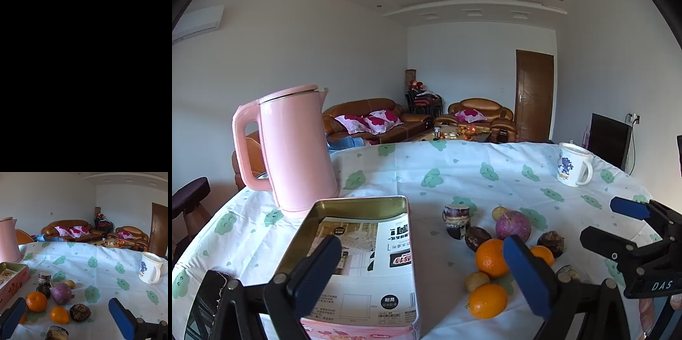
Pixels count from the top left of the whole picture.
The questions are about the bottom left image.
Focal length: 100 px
Which one's nearer, the point at x=42, y=312 or the table seen at x=114, y=288?
1: the table seen at x=114, y=288
2: the point at x=42, y=312
Answer: 2
Tell me whether the open pink tin seen at x=4, y=286 is closer to the camera than the point at x=92, y=251.
1: No
2: Yes
Answer: 2
What is the direct line distance between the point at x=36, y=207 and the open pink tin seen at x=4, y=286?
1: 2166 cm
2: 280 cm
3: 553 cm
4: 1095 cm
Answer: 2
